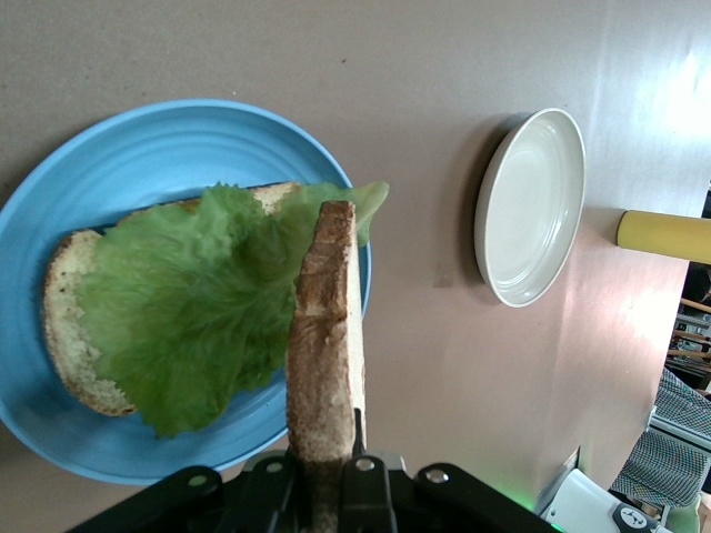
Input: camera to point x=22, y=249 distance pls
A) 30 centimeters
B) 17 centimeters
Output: B
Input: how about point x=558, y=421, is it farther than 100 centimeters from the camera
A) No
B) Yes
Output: A
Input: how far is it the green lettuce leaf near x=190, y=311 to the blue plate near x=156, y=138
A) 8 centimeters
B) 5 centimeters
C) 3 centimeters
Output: A
